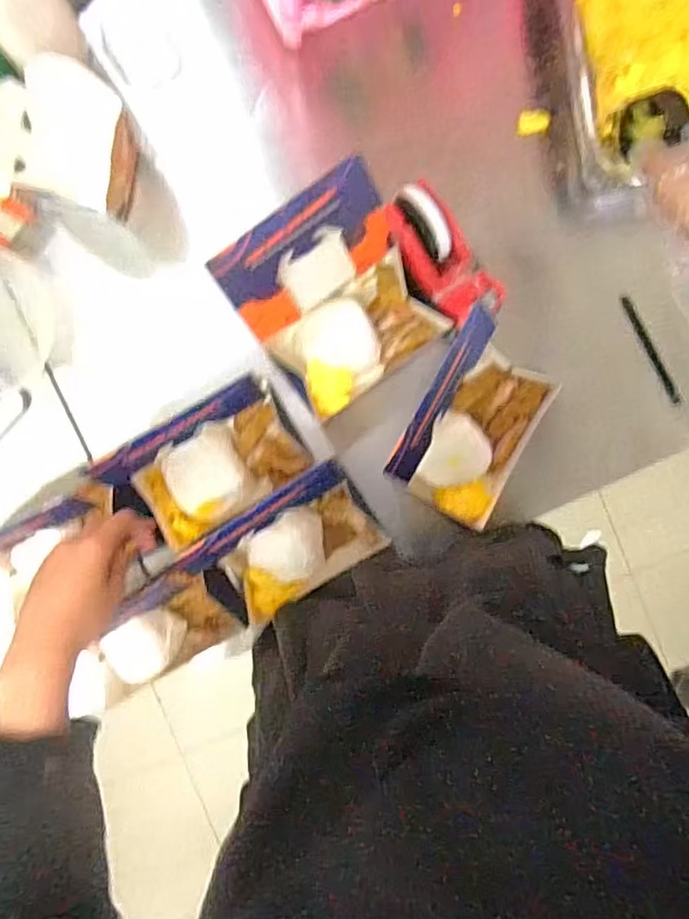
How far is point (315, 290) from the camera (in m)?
0.557
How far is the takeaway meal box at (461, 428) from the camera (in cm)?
61.1
